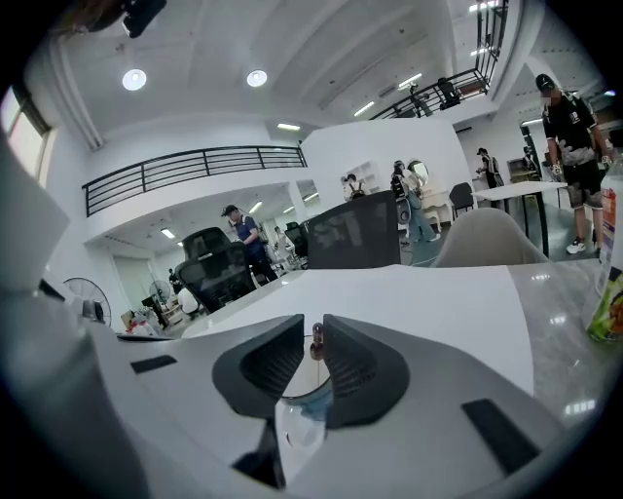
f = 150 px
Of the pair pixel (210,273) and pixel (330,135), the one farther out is pixel (330,135).
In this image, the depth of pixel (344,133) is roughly 3.0 metres.
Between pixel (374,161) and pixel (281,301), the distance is 3.5 metres.
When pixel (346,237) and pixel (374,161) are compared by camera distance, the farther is pixel (374,161).
